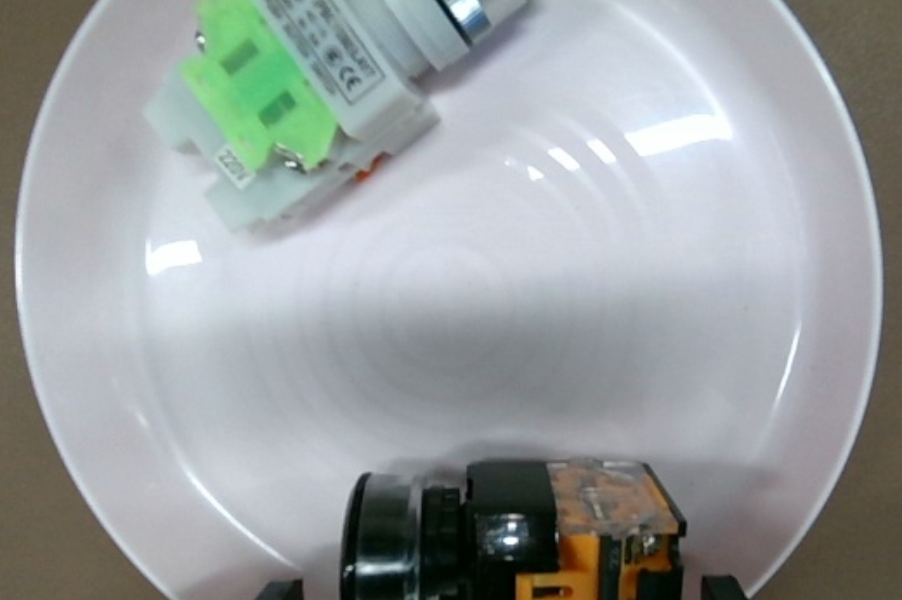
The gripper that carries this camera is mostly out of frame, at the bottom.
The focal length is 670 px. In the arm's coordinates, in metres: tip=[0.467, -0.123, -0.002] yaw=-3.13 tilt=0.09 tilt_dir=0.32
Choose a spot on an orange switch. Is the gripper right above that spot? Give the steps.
Orange switch: at (509, 555)
Going straight down, the gripper lands at: (502, 590)
Error right in the picture ≈ 0.005 m
Error up in the picture ≈ 0.023 m
Picture right, in the arm's axes = (cos(yaw), sin(yaw)) = (cos(-3.13), sin(-3.13)) = (-1.000, -0.012)
Picture up, in the arm's axes = (-sin(yaw), cos(yaw)) = (0.012, -1.000)
Move = error right * picture right + error up * picture up = 0.005 * (-1.000, -0.012) + 0.023 * (0.012, -1.000) = (-0.005, -0.023) m
Goal = tip + move = (0.467, -0.123) + (-0.005, -0.023) = (0.462, -0.146) m
Distance to move = sqrt((-0.005)^2 + (-0.023)^2) = 0.024 m
Lined up (within 0.02 m)? 0.024 >= 0.02, so no
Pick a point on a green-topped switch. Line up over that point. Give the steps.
Green-topped switch: at (335, 56)
Going straight down, the gripper lands at: (502, 590)
Error right in the picture ≈ -0.026 m
Error up in the picture ≈ 0.118 m
Picture right, in the arm's axes = (cos(yaw), sin(yaw)) = (cos(-3.13), sin(-3.13)) = (-1.000, -0.012)
Picture up, in the arm's axes = (-sin(yaw), cos(yaw)) = (0.012, -1.000)
Move = error right * picture right + error up * picture up = -0.026 * (-1.000, -0.012) + 0.118 * (0.012, -1.000) = (0.027, -0.118) m
Goal = tip + move = (0.467, -0.123) + (0.027, -0.118) = (0.494, -0.241) m
Distance to move = sqrt(0.027^2 + (-0.118)^2) = 0.121 m
Lined up before moving (within 0.02 m)? 0.121 >= 0.02, so no
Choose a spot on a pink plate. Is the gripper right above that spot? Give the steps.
Pink plate: at (509, 292)
Going straight down, the gripper lands at: (502, 590)
Error right in the picture ≈ 0.002 m
Error up in the picture ≈ 0.072 m
Picture right, in the arm's axes = (cos(yaw), sin(yaw)) = (cos(-3.13), sin(-3.13)) = (-1.000, -0.012)
Picture up, in the arm's axes = (-sin(yaw), cos(yaw)) = (0.012, -1.000)
Move = error right * picture right + error up * picture up = 0.002 * (-1.000, -0.012) + 0.072 * (0.012, -1.000) = (-0.001, -0.072) m
Goal = tip + move = (0.467, -0.123) + (-0.001, -0.072) = (0.466, -0.195) m
Distance to move = sqrt((-0.001)^2 + (-0.072)^2) = 0.072 m
Lined up (within 0.02 m)? 0.072 >= 0.02, so no
